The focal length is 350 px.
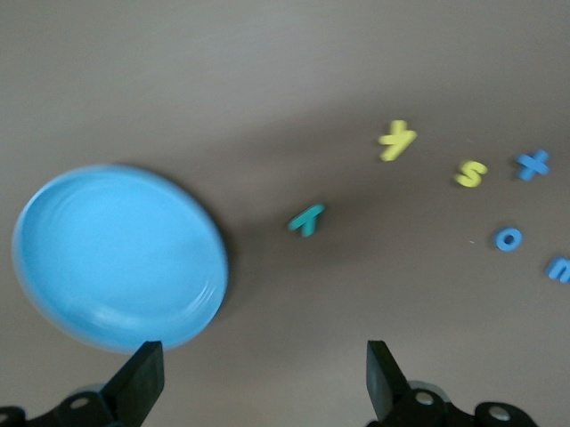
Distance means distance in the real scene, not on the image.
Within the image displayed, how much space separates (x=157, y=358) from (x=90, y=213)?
23.7 cm

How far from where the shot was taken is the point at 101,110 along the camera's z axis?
30.3 cm

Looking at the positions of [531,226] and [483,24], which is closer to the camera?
[483,24]

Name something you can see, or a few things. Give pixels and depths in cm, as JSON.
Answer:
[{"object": "blue plate", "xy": [117, 253], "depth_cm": 34.5}]

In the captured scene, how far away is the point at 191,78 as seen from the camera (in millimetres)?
295

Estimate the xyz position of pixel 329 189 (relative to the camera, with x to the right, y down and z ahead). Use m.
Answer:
(0.040, -0.026, 0.331)

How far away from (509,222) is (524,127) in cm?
9.4

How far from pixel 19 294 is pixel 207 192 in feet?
0.79

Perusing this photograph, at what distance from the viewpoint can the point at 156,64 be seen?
0.29 metres

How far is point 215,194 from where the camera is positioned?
331 millimetres

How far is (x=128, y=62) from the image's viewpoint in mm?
290

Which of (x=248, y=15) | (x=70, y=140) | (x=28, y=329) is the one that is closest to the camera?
(x=248, y=15)

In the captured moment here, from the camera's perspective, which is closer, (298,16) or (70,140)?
(298,16)

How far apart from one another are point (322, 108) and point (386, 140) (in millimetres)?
65

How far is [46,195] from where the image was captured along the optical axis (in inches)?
12.12

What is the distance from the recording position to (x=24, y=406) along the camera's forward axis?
422 mm

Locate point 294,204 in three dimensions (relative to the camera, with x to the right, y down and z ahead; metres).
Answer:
(0.006, -0.013, 0.336)

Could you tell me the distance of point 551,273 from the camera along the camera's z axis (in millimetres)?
363
